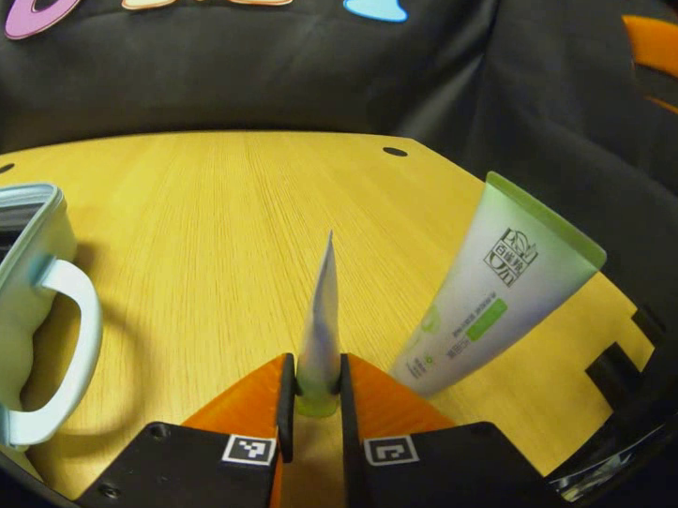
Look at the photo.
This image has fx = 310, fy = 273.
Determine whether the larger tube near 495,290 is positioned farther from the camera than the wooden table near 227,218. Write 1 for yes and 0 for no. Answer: 0
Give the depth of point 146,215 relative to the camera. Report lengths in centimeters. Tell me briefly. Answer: That's 27.6cm.
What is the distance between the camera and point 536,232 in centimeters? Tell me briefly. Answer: It's 7.9cm away.
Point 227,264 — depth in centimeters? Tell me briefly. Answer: That's 24.1cm.
